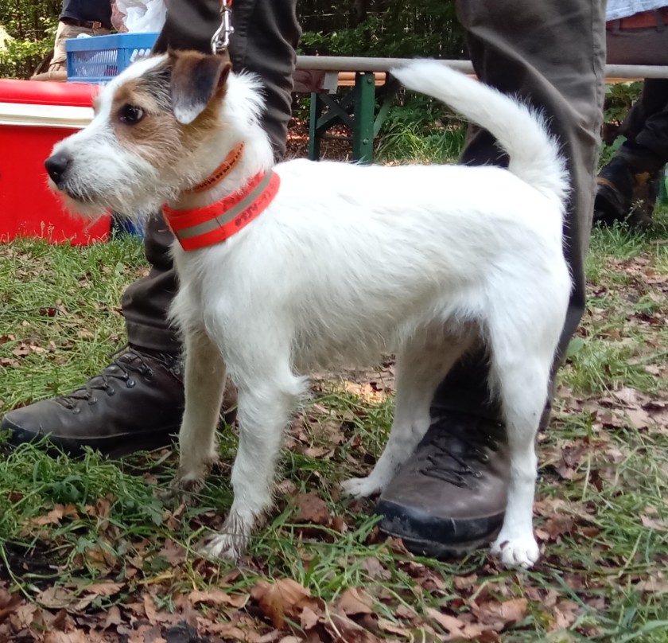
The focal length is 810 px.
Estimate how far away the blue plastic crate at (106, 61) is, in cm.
179.5
